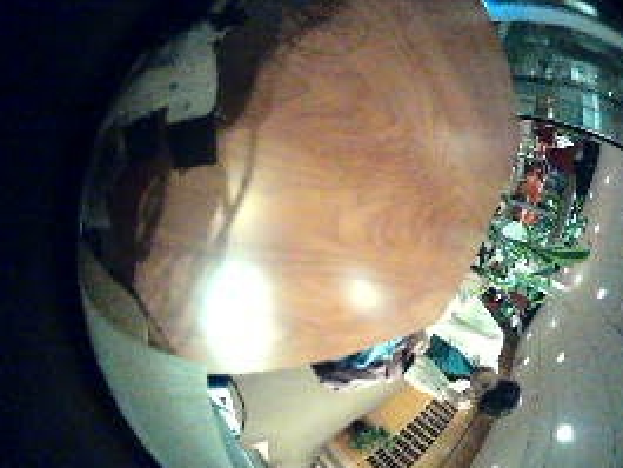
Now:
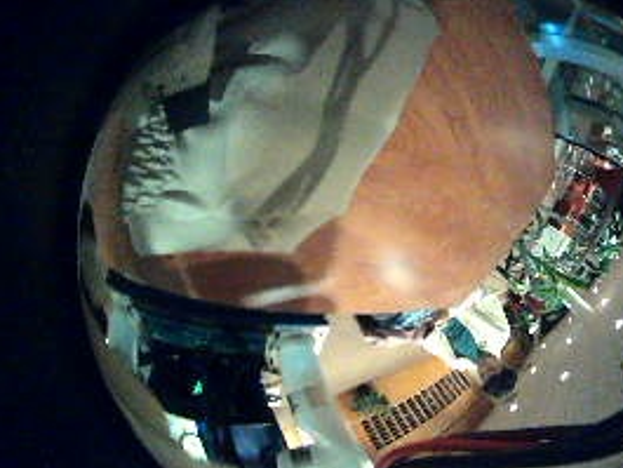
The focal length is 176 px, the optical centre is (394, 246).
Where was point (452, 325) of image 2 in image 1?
[434, 345]
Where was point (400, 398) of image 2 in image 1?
[400, 425]
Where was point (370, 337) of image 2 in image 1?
[330, 384]
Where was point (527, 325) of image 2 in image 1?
[508, 319]
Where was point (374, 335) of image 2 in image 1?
[334, 381]
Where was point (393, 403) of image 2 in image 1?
[394, 432]
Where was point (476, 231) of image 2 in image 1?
[437, 185]
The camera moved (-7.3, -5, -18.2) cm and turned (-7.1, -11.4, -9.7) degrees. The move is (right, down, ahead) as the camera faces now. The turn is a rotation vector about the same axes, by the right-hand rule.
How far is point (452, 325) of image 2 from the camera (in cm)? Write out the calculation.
Match in image 1: (434, 345)
Lens distortion: too large to triangulate
Estimated depth ≈ 98.1 cm
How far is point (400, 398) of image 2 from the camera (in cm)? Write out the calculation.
Match in image 1: (400, 425)
Lens distortion: too large to triangulate
Estimated depth ≈ 369.5 cm
